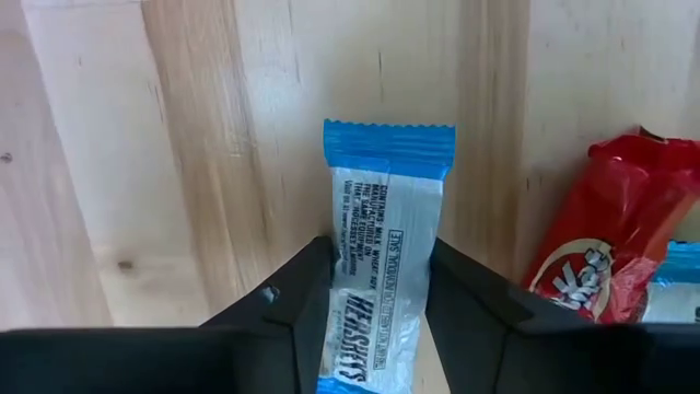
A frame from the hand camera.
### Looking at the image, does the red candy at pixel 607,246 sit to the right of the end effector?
Yes.

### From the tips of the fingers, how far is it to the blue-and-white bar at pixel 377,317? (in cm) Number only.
2.0

